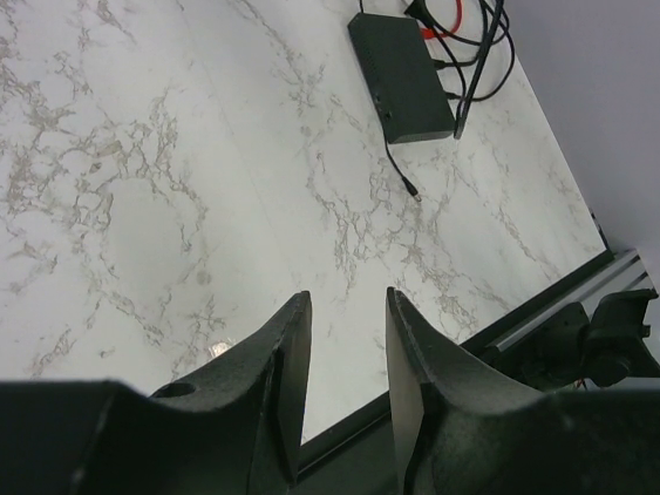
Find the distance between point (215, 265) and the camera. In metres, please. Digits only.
0.411

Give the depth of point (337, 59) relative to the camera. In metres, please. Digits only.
0.541

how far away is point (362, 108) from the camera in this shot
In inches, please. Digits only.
21.2

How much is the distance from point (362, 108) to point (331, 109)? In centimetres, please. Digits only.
4.4

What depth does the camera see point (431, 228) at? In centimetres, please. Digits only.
54.0

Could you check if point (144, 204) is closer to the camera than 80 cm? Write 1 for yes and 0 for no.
1

